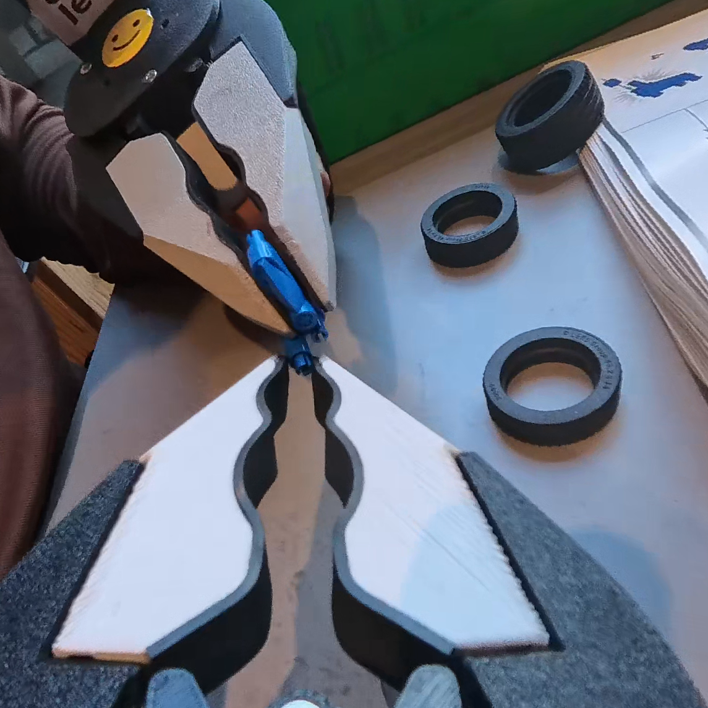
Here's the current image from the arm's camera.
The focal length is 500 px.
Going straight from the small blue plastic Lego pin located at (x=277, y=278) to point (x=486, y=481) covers eight centimetres.
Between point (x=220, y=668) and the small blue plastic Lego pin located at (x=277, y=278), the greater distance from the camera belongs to the small blue plastic Lego pin located at (x=277, y=278).
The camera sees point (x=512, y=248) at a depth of twenty-four centimetres.
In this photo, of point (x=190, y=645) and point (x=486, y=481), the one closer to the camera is point (x=190, y=645).
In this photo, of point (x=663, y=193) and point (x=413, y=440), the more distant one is point (x=663, y=193).
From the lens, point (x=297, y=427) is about twenty-two centimetres away.
